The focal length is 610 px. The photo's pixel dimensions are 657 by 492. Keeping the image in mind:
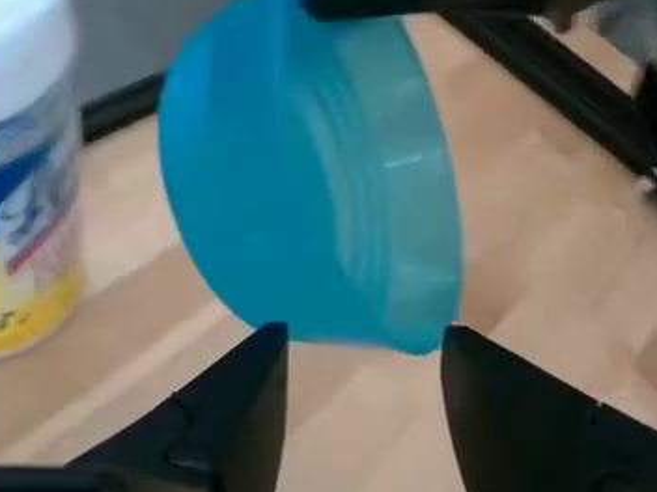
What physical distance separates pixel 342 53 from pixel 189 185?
0.219 ft

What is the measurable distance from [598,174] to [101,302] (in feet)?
1.514

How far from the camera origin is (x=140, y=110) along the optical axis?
44.2cm

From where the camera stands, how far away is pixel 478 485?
0.089 meters

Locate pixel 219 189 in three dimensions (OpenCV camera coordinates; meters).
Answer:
(-0.028, -0.015, 0.155)

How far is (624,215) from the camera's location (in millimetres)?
558

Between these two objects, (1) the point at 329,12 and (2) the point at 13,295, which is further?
(2) the point at 13,295

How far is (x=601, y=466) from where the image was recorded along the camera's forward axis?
61mm

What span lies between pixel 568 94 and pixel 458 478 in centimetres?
41.5

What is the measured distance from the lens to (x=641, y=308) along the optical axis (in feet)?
1.638

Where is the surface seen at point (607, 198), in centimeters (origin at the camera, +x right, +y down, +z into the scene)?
(25.7, -4.4, 56.4)

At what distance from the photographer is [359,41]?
19.3 cm

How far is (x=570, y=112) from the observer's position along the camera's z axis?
61.3cm

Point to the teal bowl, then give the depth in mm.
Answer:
(303, 183), 143 mm

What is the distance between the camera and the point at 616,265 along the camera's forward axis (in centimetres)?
51.9

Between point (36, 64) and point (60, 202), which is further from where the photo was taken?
point (60, 202)

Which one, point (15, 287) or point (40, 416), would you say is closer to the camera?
point (15, 287)

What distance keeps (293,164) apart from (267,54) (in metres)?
0.028
